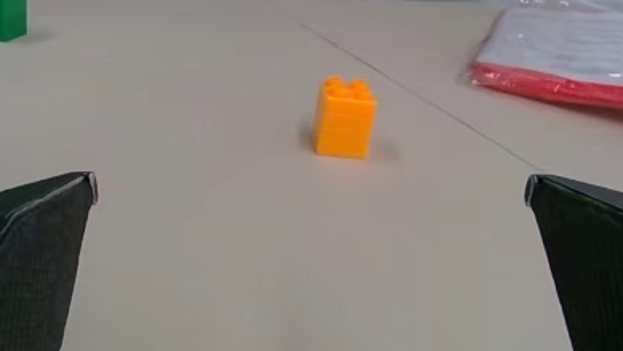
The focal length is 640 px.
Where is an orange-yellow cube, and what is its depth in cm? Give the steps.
Position in the image: (345, 116)
Edges: (339, 155), (349, 84)
Span in pixels = √((349 − 339)² + (155 − 84)²) = 72 px
Physical span ≈ 4.3 cm
Depth = focal length × physical span ÷ span in pixels = 640 × 4.3 ÷ 72 = 38.2 cm
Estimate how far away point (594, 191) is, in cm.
8.7
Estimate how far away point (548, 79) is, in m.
0.535
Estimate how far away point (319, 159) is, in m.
0.373
